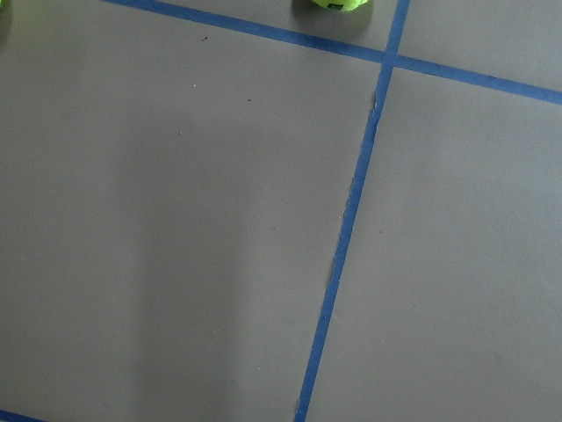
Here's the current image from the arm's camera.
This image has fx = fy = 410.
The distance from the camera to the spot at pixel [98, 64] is 35.6 centimetres.
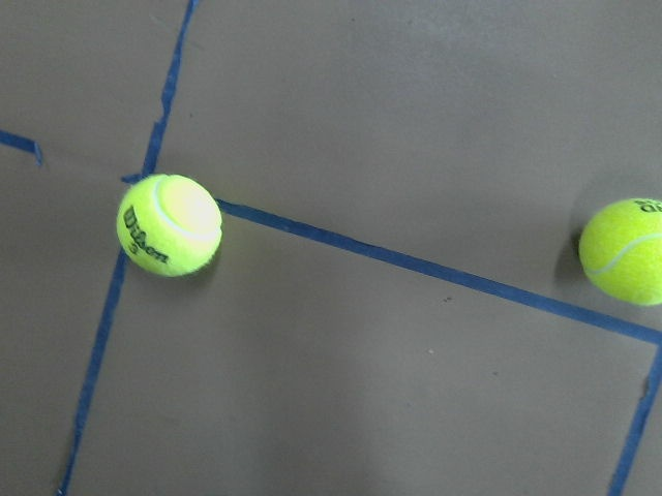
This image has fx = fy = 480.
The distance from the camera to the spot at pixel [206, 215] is 31.5 centimetres.
